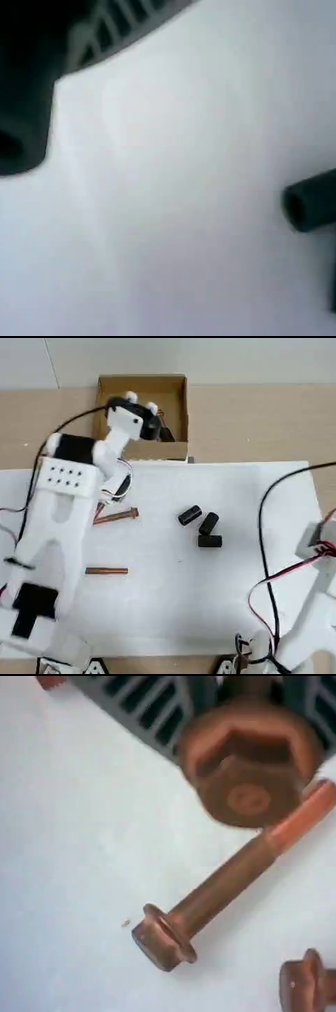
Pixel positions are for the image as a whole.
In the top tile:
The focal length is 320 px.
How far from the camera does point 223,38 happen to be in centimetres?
23.1

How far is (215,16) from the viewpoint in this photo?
0.23 meters

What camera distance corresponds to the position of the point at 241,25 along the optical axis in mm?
229

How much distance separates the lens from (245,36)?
23.0cm

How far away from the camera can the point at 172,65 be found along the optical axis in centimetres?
23.5

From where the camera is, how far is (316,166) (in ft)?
0.79

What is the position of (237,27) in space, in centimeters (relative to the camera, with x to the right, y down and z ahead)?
(5.0, -10.1, 22.9)

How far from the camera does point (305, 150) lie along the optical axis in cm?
24.0

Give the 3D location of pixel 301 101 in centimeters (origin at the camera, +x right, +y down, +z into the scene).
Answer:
(9.7, -4.8, 23.5)

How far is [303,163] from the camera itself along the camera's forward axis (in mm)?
242

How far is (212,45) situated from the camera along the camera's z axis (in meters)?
0.23
